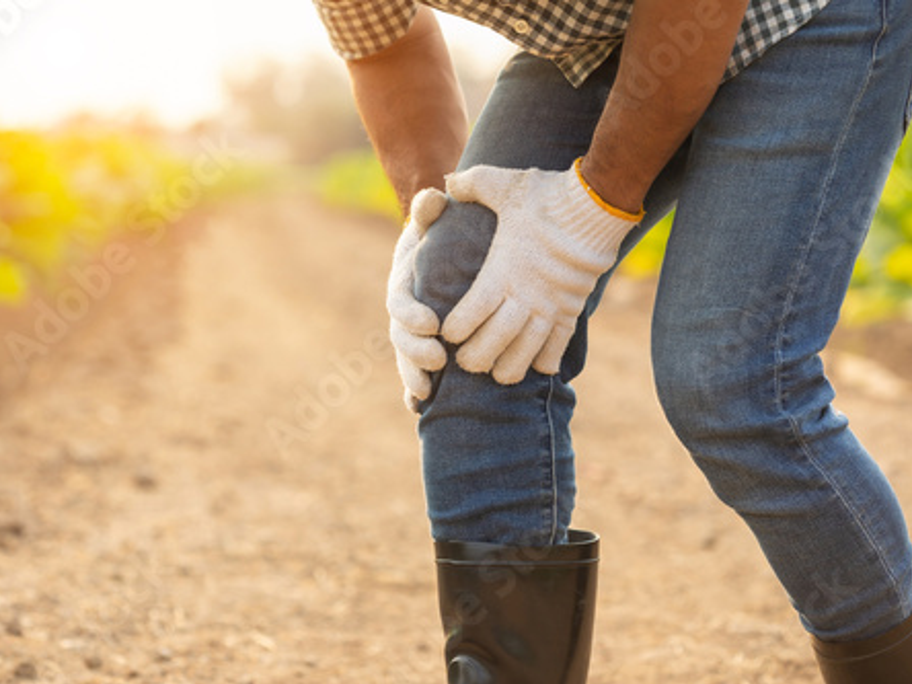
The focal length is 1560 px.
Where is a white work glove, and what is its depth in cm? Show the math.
Pixel: (530, 268)
Edge pixels: (496, 378), (578, 161)
Size in pixels = √((578 - 496)² + (378 - 161)²) = 232 px
True size ≈ 19.0 cm
Depth = focal length × true size / size in pixels = 1560 × 19.0 / 232 = 127.8 cm
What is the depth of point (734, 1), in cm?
114.7
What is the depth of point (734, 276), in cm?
119.9
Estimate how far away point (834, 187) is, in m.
1.20
